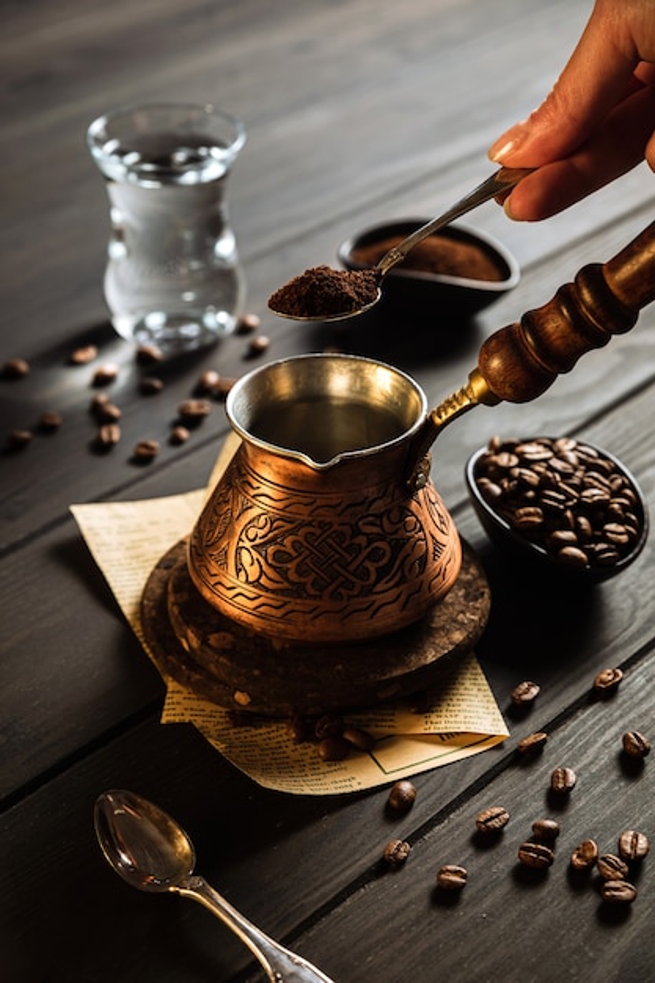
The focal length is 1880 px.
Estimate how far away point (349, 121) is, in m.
0.981
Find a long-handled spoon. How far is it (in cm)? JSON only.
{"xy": [401, 250], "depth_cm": 57.9}
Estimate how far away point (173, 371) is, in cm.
76.3
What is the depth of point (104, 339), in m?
0.780
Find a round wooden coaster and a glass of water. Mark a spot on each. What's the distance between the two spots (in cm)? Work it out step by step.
Round wooden coaster: pixel (302, 666), depth ≈ 58.1 cm
Glass of water: pixel (171, 223), depth ≈ 75.2 cm
Gap in the image plane ≈ 17.1 cm
Depth gap = 75.2 − 58.1 = 17.1 cm
Total distance = √(gap in the image plane² + depth gap²) = √(17.1² + 17.1²) = 24.2 cm
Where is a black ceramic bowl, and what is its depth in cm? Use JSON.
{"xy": [539, 551], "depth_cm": 61.7}
